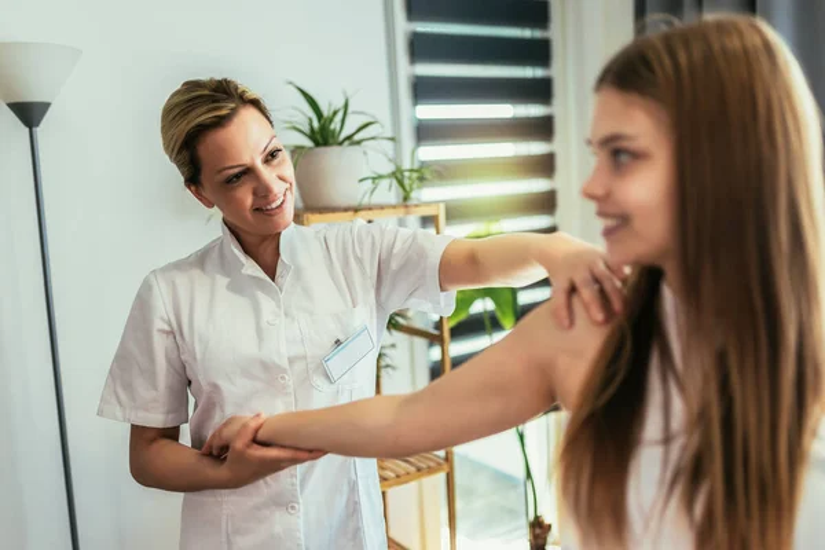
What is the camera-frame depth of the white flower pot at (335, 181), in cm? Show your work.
Edge pixels: (295, 173), (366, 173)
True span across the line of sight ≈ 22.8 cm
Apparent span = 366 - 295 = 71 px
Focal length ≈ 690 px
Depth = focal length · true span / apparent span = 690 · 22.8 / 71 = 221.6 cm
